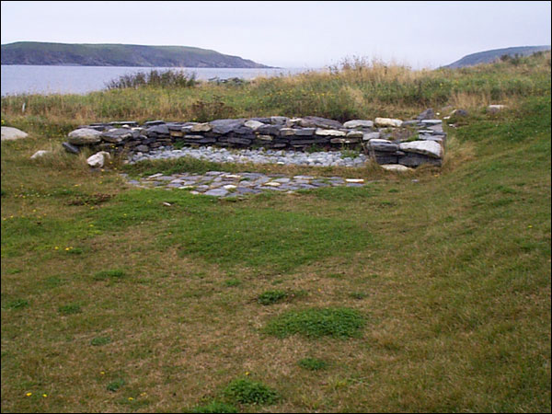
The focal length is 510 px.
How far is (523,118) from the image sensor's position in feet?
23.1

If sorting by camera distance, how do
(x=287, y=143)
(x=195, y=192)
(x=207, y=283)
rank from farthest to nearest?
(x=287, y=143), (x=195, y=192), (x=207, y=283)

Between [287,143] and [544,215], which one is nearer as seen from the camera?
[544,215]

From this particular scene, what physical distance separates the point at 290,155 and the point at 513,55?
6.66 meters

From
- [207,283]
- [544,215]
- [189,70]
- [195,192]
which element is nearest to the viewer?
[544,215]

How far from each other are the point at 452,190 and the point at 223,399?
4.50 meters

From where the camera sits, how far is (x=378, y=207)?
660 cm

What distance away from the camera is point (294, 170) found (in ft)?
29.2

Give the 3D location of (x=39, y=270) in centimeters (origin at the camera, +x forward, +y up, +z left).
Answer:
(270, -34, 126)

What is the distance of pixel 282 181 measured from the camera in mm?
8094

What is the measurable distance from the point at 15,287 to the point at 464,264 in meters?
2.93

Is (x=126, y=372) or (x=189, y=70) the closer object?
(x=126, y=372)

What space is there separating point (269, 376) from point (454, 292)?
145 cm

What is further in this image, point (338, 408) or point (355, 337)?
point (355, 337)

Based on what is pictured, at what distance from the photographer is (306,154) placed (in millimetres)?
10055

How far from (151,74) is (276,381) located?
16.1m

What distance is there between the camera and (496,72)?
29.6 feet

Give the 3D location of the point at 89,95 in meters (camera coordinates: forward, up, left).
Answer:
(15.27, 3.35, 5.58)

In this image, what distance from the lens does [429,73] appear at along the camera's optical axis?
632 inches

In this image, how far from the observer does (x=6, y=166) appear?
186 centimetres

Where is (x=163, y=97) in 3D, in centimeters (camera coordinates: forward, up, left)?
(1395, 301, 309)

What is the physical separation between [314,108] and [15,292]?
10655 mm

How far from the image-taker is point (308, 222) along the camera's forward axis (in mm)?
5914
